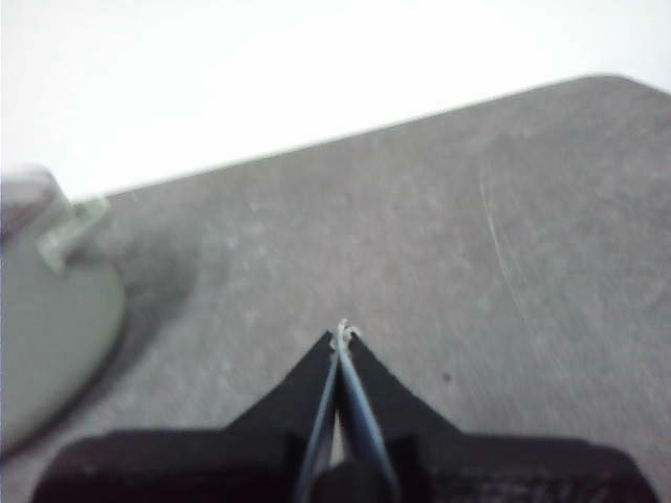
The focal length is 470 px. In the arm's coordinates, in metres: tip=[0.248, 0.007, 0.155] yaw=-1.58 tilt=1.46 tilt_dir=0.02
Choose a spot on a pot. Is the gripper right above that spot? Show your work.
Pot: at (46, 315)
Spot straight below the gripper: below the picture
Gap right in the picture ≈ -0.226 m
Gap up in the picture ≈ 0.164 m
Picture right, in the arm's axes = (cos(yaw), sin(yaw)) = (cos(-1.58), sin(-1.58)) = (-0.009, -1.000)
Picture up, in the arm's axes = (-sin(yaw), cos(yaw)) = (1.000, -0.009)
Move = gap right × picture right + gap up × picture up = -0.226 × (-0.009, -1.000) + 0.164 × (1.000, -0.009) = (0.166, 0.225) m
Target = tip + move = (0.248, 0.007) + (0.166, 0.225) = (0.414, 0.232) m
Distance to move = √(0.166² + 0.225²) = 0.280 m
Lined up (within 0.02 m)? 0.280 ≥ 0.02, so no
